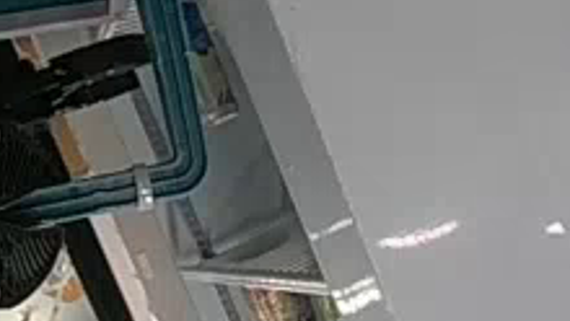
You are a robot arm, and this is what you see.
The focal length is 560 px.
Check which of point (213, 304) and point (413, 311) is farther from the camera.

point (213, 304)

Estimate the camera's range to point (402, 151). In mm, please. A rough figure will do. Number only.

242

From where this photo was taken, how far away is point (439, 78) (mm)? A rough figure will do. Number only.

259

